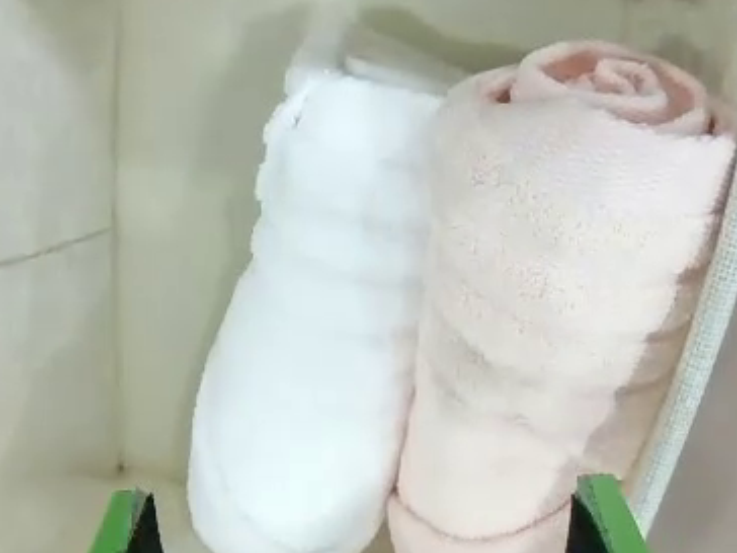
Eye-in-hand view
The straight-line distance between the surface at (199,98) and the white towel at pixel (312,345) is 121 mm.
The direct distance between the surface at (458,521) and the surface at (663,114) works out to 141 mm.
The Euclidean distance from the surface at (499,359) to the surface at (331,371) measures 62 mm.
The range offset of the surface at (280,339) beyond the surface at (663,114) is 76 mm.
The scene depth at the white towel at pixel (312,345) is 228 mm.
The surface at (331,371) has a depth from the camera of 230 mm.
